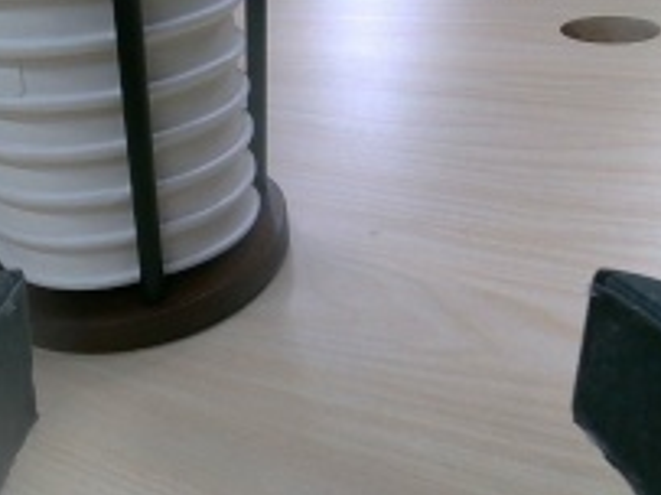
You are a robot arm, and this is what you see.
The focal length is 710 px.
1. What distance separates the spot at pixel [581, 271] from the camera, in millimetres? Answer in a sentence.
From where the picture was taken, the spot at pixel [581, 271] is about 223 millimetres away.
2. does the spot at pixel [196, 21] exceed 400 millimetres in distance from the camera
No
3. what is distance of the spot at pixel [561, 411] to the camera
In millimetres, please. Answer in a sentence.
The z-distance from the camera to the spot at pixel [561, 411] is 175 millimetres.
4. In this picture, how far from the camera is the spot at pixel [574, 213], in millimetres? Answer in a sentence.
The spot at pixel [574, 213] has a depth from the camera of 251 millimetres.
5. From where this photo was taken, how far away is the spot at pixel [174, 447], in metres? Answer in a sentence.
From where the picture was taken, the spot at pixel [174, 447] is about 0.168 metres away.
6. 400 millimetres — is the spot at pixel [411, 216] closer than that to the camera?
Yes
